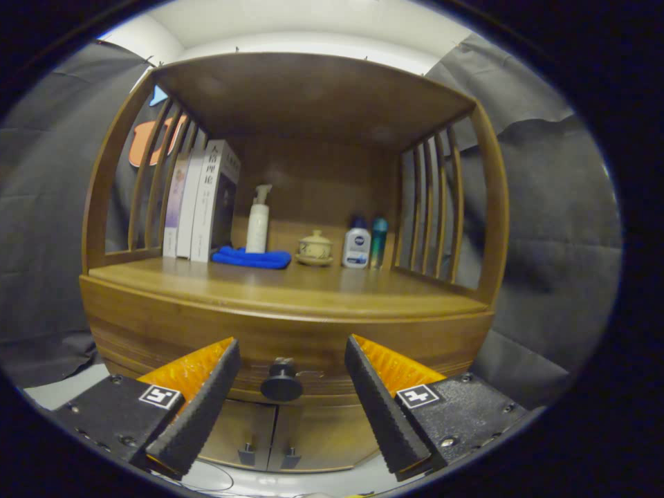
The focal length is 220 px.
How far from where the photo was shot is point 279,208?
1.720 ft

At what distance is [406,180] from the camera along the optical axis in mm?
536

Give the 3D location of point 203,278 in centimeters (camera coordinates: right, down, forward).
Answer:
(-16.2, 4.3, 24.7)

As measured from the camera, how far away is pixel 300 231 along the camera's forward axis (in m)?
0.537

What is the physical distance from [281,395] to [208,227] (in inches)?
13.21

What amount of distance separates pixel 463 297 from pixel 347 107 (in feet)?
1.430

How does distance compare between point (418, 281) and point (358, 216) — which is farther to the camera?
point (358, 216)

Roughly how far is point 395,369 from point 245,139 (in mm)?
623

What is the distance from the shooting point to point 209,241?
36.1cm

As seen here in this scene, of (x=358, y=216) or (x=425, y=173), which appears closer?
(x=425, y=173)

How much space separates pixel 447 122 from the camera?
0.334 m

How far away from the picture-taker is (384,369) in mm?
103

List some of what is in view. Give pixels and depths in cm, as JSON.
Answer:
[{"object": "drawer", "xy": [289, 339], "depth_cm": 18.7}, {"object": "countertop", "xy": [289, 283], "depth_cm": 29.3}]

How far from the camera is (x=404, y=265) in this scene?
52.2 centimetres

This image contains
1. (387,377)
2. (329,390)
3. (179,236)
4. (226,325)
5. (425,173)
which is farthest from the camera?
(425,173)

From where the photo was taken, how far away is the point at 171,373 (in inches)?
2.82

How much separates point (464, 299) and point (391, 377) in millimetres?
252

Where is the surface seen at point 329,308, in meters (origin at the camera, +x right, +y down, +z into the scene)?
(-0.001, 0.066, 0.208)
